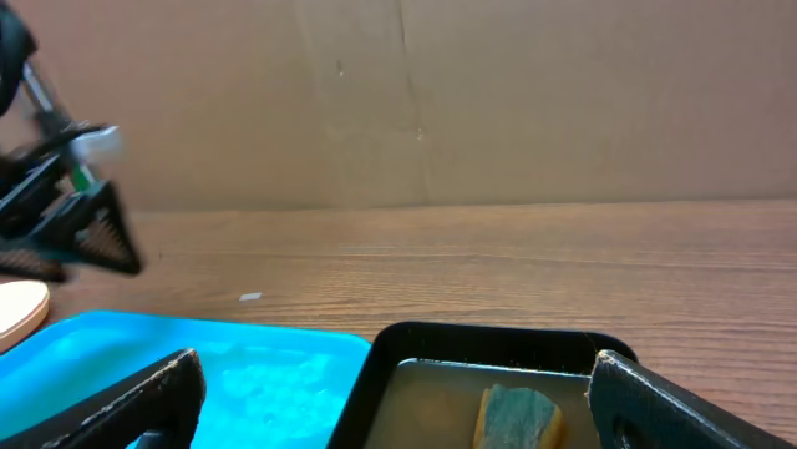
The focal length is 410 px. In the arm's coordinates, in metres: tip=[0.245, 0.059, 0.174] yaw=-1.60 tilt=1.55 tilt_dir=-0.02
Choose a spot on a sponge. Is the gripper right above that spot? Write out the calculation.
Sponge: pixel (517, 418)
Going straight down, the gripper lands: below the image
Gap right in the image: about 0.054 m
Gap up in the image: about 0.105 m
Image right, in the arm's axes = (cos(yaw), sin(yaw)) = (cos(-1.60), sin(-1.60)) = (-0.029, -1.000)
Image up, in the arm's axes = (-sin(yaw), cos(yaw)) = (1.000, -0.029)
Move = gap right * image right + gap up * image up = 0.054 * (-0.029, -1.000) + 0.105 * (1.000, -0.029) = (0.103, -0.057) m
Target = tip + move = (0.245, 0.059) + (0.103, -0.057) = (0.348, 0.002) m
Distance to move = sqrt(0.103^2 + (-0.057)^2) = 0.118 m
Lined up (within 0.02 m)? 0.118 >= 0.02, so no
